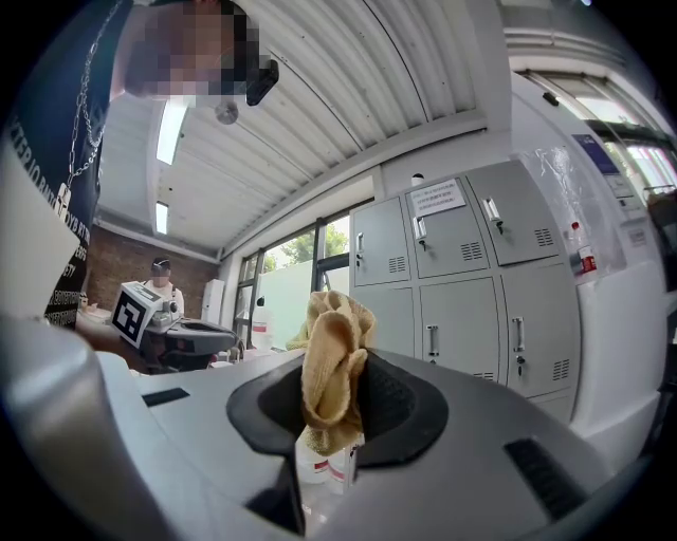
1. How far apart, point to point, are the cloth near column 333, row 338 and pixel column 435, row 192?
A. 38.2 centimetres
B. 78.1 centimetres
B
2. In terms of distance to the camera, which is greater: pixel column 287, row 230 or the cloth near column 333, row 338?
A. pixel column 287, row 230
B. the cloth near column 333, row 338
A
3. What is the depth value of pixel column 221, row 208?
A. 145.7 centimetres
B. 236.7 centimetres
B
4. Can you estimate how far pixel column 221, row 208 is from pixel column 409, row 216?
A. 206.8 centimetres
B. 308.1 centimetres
B
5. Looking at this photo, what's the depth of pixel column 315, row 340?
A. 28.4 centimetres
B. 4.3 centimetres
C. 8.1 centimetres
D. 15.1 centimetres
C
